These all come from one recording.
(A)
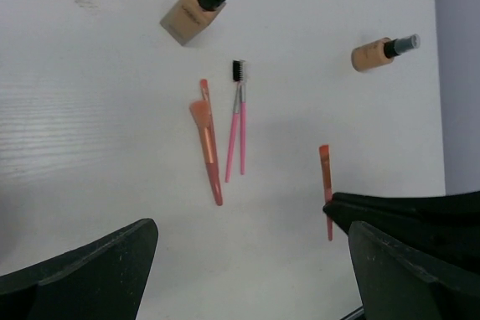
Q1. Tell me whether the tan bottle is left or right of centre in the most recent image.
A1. right

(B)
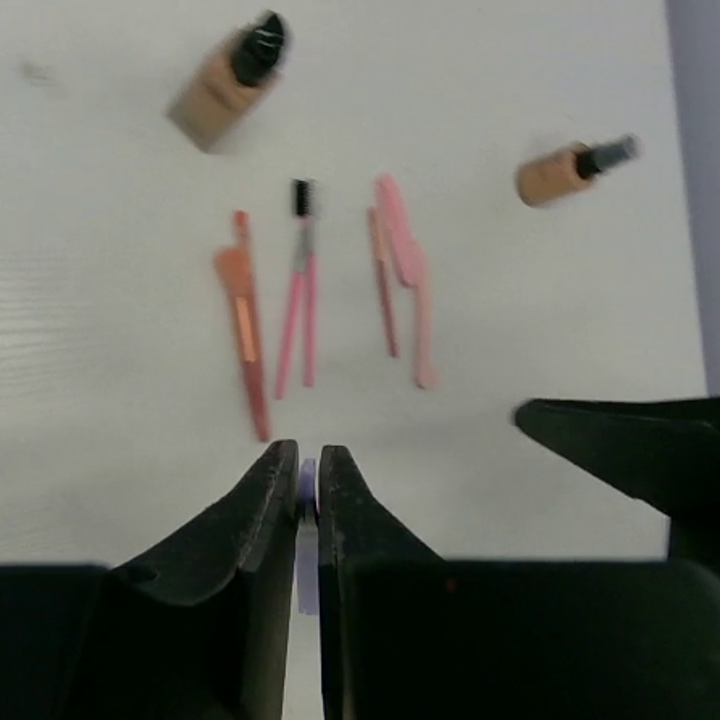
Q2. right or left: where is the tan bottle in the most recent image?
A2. left

